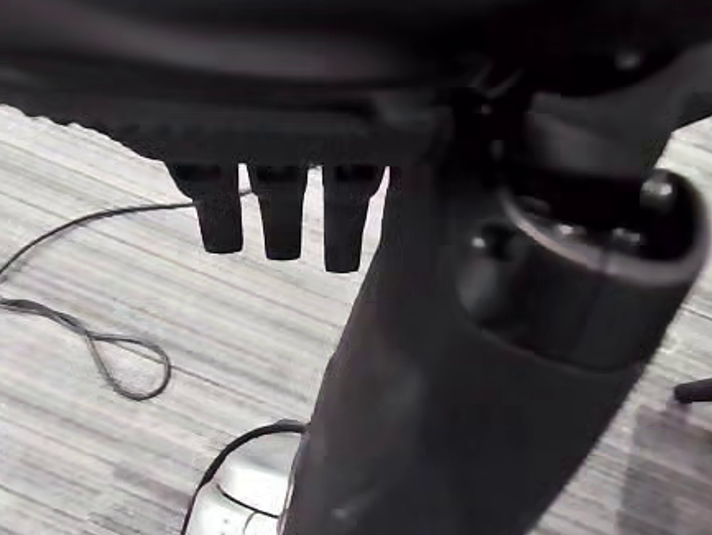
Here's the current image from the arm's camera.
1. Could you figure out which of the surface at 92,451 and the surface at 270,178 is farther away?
It would be the surface at 92,451.
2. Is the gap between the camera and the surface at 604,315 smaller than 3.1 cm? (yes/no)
no
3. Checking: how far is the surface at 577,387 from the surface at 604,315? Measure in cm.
Close to 1.3 cm.
